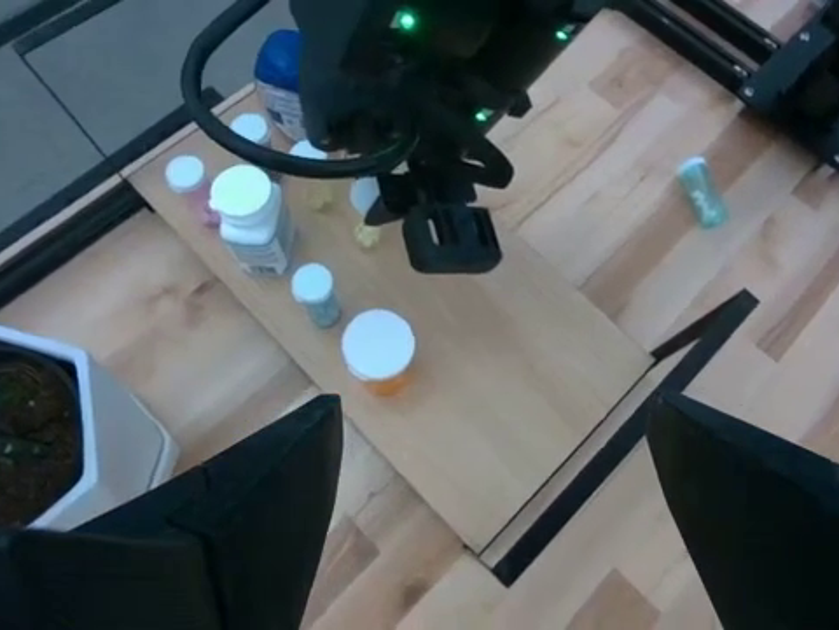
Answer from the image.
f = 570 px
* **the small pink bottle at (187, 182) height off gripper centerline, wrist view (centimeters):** up 1.1
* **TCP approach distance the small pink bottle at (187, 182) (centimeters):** 30.6
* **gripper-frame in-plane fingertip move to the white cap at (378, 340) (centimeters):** left 5.3, down 7.8
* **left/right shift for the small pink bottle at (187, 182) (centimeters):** left 19.1
